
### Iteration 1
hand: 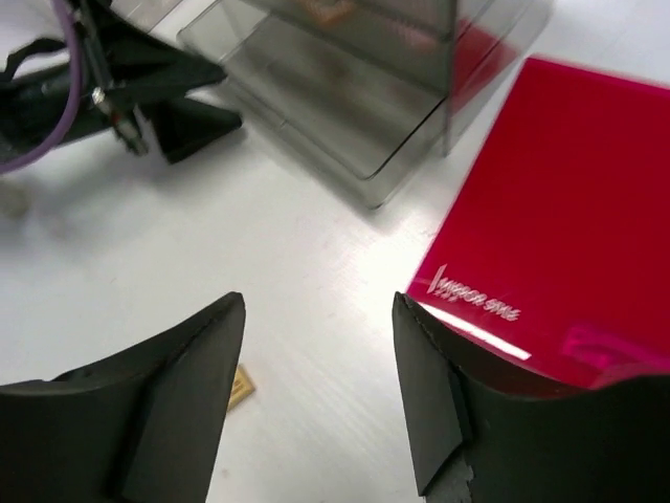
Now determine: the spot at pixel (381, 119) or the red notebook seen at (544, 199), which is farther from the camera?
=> the spot at pixel (381, 119)
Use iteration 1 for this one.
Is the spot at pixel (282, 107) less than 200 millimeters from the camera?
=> no

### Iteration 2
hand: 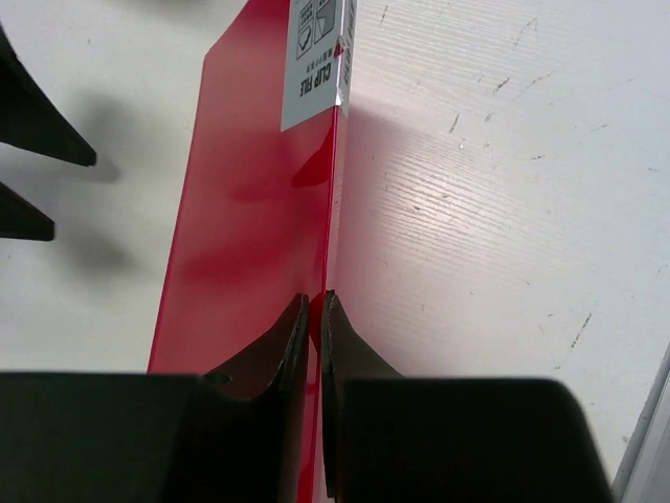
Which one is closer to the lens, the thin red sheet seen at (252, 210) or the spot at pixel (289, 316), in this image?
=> the spot at pixel (289, 316)
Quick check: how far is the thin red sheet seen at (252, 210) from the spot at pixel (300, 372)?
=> about 100 millimeters
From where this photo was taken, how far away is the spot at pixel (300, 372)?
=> about 105 millimeters
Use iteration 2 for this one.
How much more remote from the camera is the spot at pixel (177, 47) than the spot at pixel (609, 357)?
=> about 68 millimeters
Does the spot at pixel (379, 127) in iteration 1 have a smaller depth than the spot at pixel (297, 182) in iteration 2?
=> no
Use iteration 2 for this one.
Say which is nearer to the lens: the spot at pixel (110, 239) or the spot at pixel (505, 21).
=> the spot at pixel (505, 21)
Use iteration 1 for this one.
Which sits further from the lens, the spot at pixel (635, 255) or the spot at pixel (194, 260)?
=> the spot at pixel (194, 260)
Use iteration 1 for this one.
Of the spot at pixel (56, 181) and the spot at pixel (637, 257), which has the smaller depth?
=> the spot at pixel (637, 257)
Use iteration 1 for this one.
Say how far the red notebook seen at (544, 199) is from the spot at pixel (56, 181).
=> about 453 millimeters
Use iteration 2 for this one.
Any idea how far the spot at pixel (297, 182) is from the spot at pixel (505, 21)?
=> about 250 millimeters
